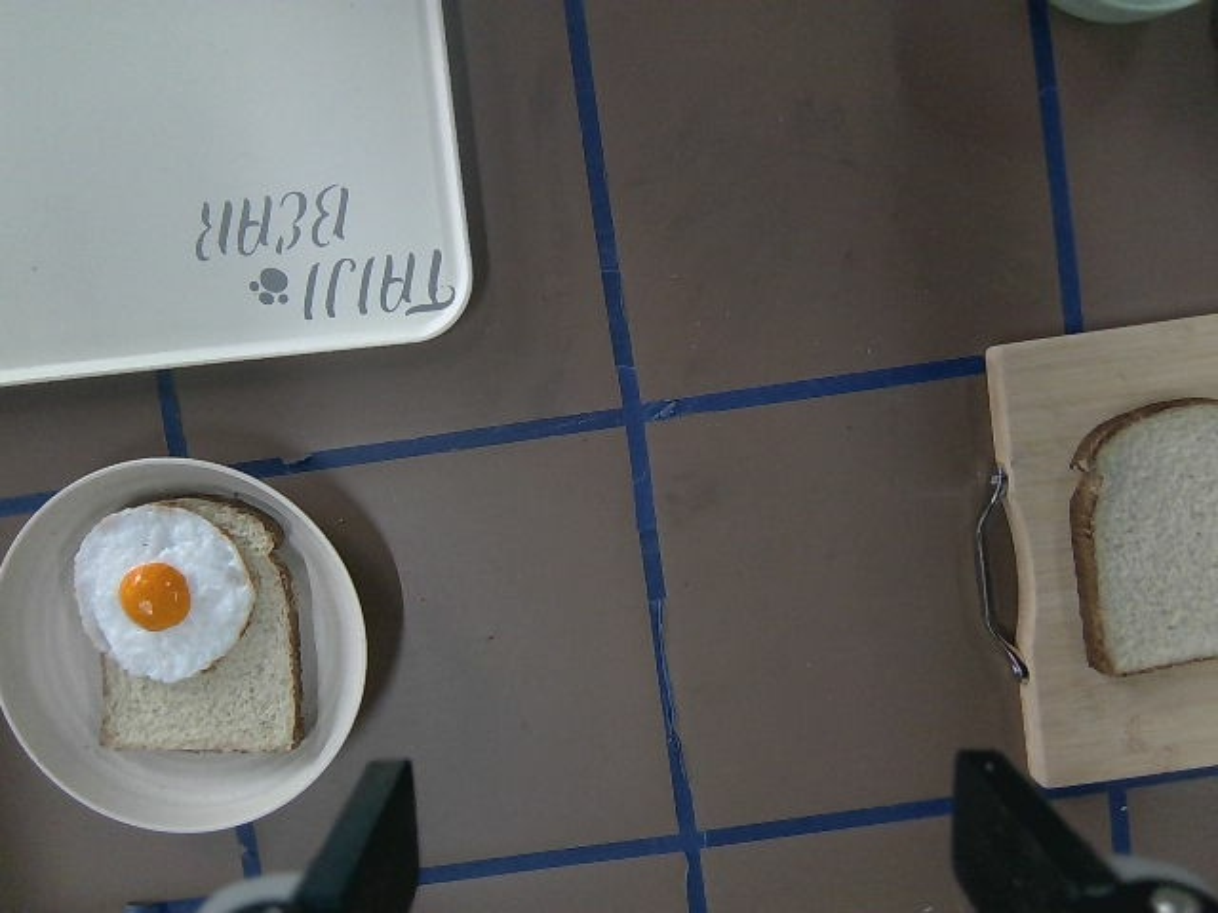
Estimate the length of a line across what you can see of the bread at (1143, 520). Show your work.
True span ≈ 13.5 cm
Opposite edges: (1143, 407), (1143, 670)
Span in pixels = 670 - 407 = 263 px
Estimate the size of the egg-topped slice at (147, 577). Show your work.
True span ≈ 9.3 cm
Opposite edges: (96, 525), (223, 653)
Span in pixels = sqrt((223 - 96)^2 + (653 - 525)^2) = 180 px
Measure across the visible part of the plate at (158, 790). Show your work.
True span ≈ 19.9 cm
Opposite edges: (183, 459), (183, 832)
Span in pixels = 832 - 459 = 373 px
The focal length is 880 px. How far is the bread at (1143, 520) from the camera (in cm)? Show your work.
Distance from the camera = focal length * true span / span in pixels = 880 * 13.5 / 263 = 45.2 cm
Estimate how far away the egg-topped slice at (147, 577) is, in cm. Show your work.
Distance from the camera = focal length * true span / span in pixels = 880 * 9.3 / 180 = 45.5 cm
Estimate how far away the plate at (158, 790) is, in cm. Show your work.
Distance from the camera = focal length * true span / span in pixels = 880 * 19.9 / 373 = 46.9 cm
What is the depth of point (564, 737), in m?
0.481
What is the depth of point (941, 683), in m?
0.478
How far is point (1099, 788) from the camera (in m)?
0.482
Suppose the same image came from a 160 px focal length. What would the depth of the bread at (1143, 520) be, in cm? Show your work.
Distance from the camera = focal length * true span / span in pixels = 160 * 13.5 / 263 = 8.2 cm
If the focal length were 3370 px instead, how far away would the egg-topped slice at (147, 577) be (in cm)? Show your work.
Distance from the camera = focal length * true span / span in pixels = 3370 * 9.3 / 180 = 174.1 cm
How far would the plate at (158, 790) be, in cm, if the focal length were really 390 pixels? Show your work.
Distance from the camera = focal length * true span / span in pixels = 390 * 19.9 / 373 = 20.8 cm
